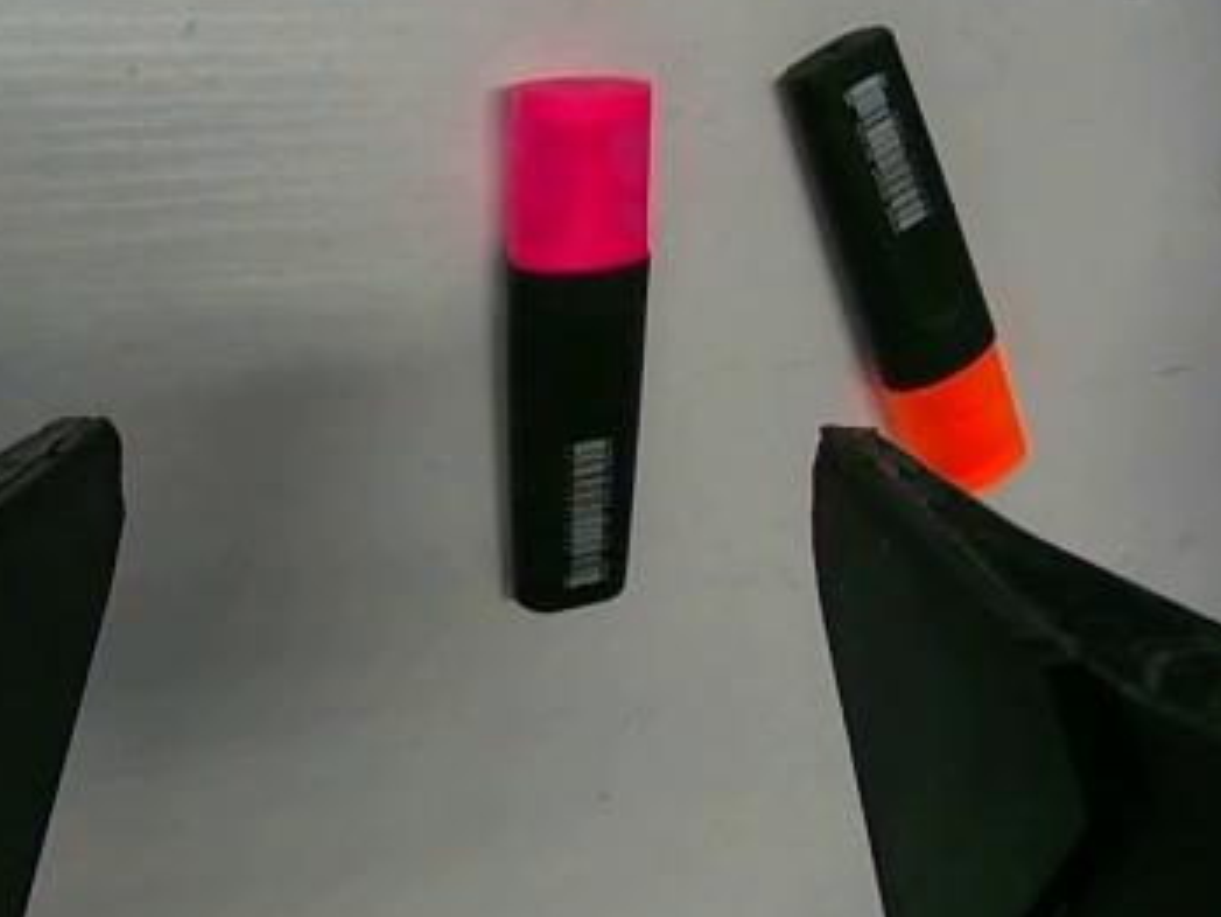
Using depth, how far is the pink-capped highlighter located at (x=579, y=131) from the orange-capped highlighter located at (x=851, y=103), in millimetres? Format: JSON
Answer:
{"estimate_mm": 60}
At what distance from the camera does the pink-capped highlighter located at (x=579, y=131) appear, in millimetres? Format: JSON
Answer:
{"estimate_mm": 238}
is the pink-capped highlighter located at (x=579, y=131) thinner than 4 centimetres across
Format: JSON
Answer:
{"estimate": true}
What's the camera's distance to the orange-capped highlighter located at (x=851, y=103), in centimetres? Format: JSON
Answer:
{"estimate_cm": 26}
